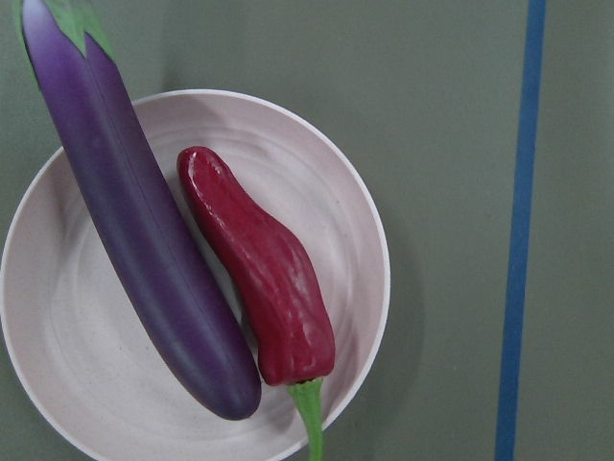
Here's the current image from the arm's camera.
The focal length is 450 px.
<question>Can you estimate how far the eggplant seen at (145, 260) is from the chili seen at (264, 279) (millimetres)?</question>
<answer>55 mm</answer>
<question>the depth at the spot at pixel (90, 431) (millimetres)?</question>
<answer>221 mm</answer>
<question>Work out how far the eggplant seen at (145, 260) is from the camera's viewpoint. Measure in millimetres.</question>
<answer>206 mm</answer>
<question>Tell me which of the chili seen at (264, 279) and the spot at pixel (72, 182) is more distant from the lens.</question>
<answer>The spot at pixel (72, 182)</answer>
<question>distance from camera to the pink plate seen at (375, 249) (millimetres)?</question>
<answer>226 mm</answer>
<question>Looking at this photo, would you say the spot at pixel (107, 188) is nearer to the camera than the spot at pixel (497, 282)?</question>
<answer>Yes</answer>
